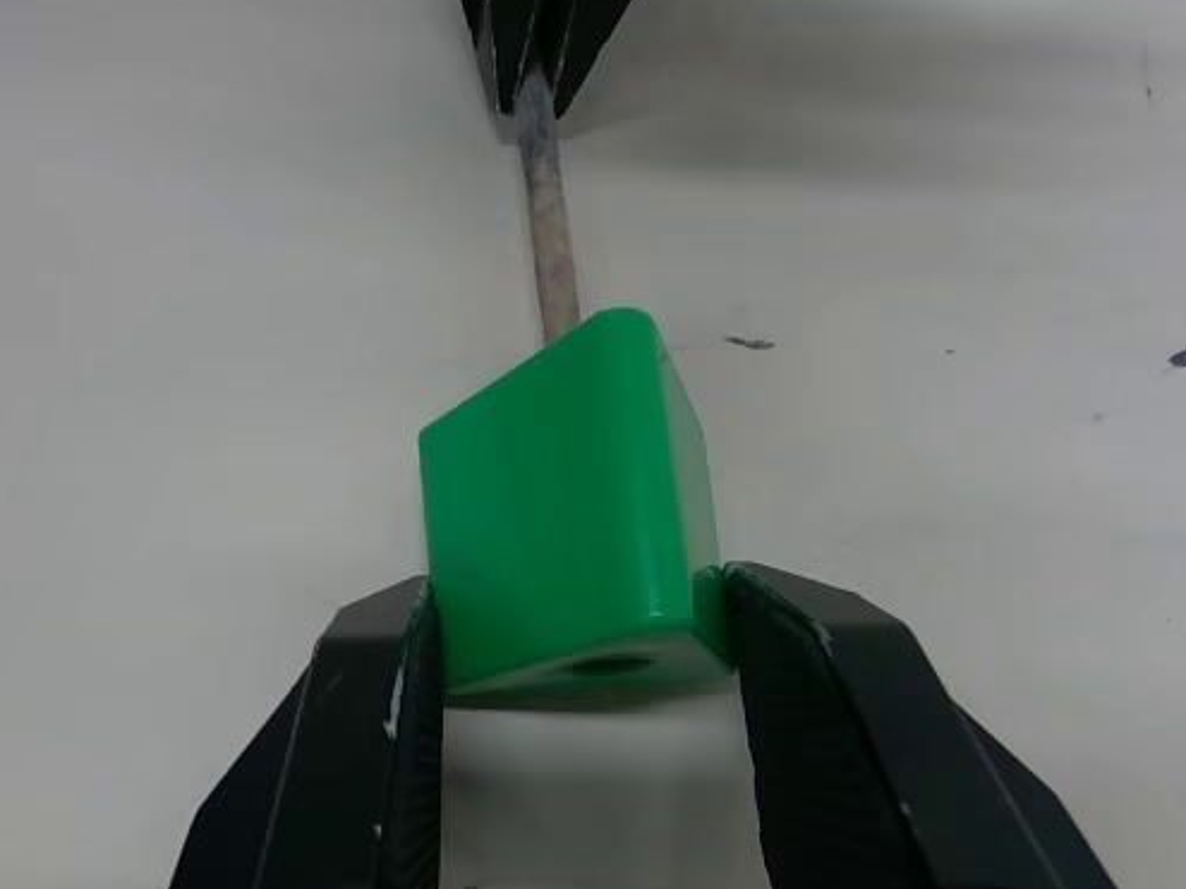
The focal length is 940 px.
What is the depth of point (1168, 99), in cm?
14.0
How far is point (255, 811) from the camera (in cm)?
6.3
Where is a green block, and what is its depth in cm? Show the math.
Pixel: (573, 552)
Opposite edges: (552, 345), (587, 686)
Apparent size = sqrt((587 - 552)**2 + (686 - 345)**2) = 343 px
Physical size ~ 3.3 cm
Depth = focal length * physical size / apparent size = 940 * 3.3 / 343 = 9.0 cm
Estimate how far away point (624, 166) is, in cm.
12.5
